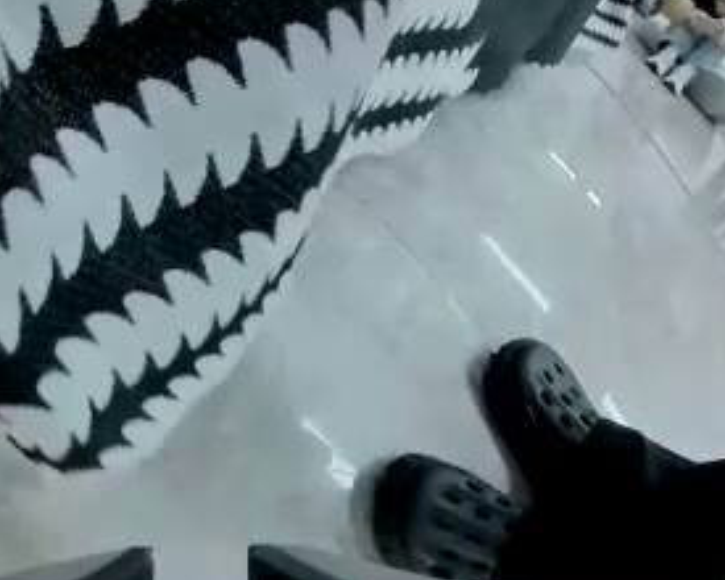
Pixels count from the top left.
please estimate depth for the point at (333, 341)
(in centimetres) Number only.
43.0
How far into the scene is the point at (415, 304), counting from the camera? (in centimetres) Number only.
50.0
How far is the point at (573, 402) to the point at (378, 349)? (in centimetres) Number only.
23.3
